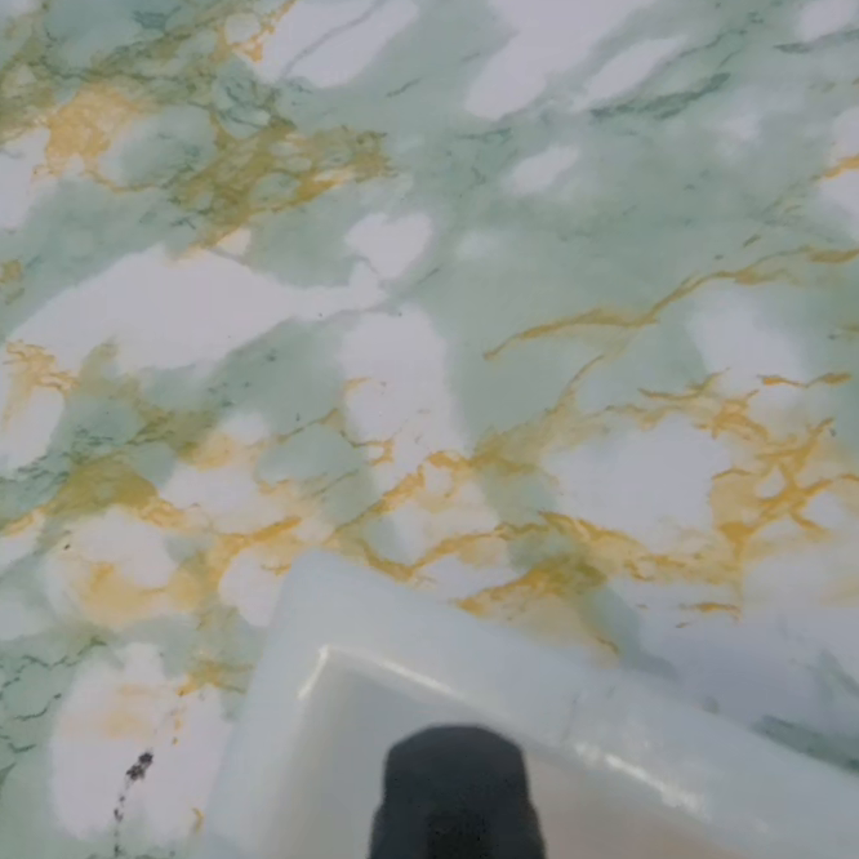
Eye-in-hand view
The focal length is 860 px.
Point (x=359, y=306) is 0 mm above the work surface.
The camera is 168 mm above the work surface.
